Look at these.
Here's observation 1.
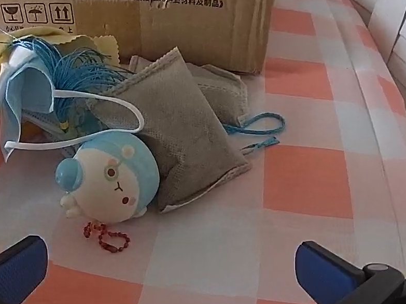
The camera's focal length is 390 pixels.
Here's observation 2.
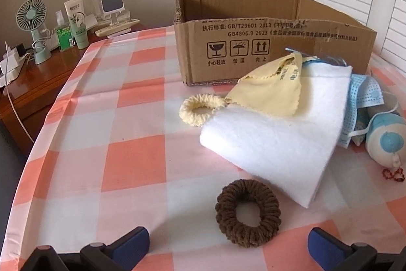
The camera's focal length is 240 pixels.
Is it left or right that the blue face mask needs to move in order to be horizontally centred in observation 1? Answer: right
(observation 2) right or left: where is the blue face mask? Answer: right
